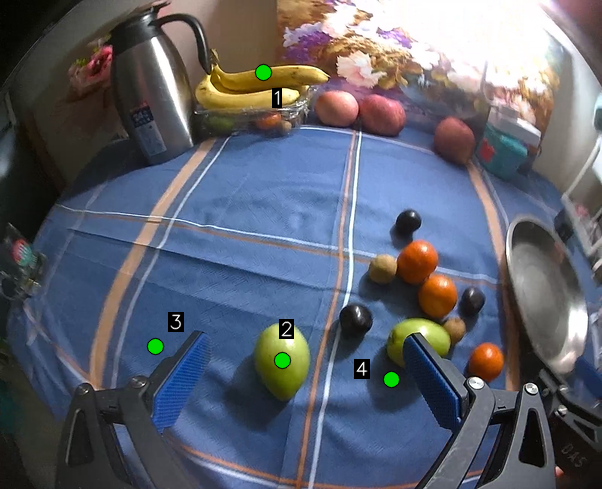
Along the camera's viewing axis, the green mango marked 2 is 13.5 cm out.
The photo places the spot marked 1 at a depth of 25.5 cm.
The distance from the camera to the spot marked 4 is 15.5 cm.
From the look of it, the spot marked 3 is 16.4 cm from the camera.
